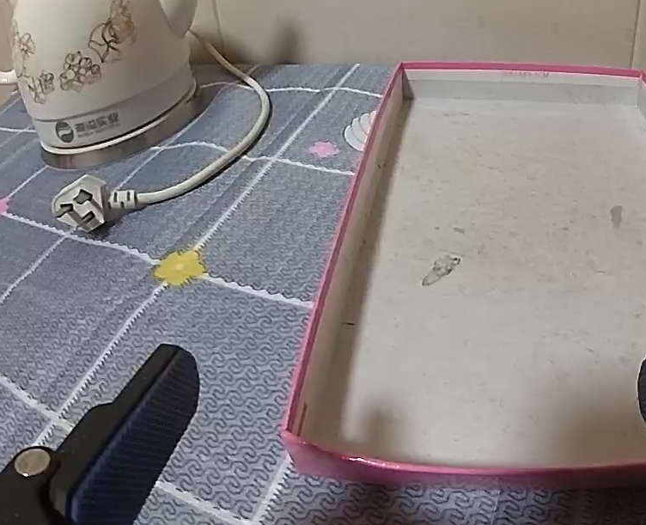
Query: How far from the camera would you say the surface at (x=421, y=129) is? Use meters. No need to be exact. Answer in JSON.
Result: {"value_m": 0.35}
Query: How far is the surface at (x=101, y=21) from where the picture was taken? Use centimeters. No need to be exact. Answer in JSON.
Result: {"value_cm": 32}
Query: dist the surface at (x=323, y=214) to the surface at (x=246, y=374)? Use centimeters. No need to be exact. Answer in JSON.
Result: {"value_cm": 11}
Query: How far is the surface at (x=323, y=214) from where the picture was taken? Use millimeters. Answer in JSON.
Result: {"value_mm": 295}
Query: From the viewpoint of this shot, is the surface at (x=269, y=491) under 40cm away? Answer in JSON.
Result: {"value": true}
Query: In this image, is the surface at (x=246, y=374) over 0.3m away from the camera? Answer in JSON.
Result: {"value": false}
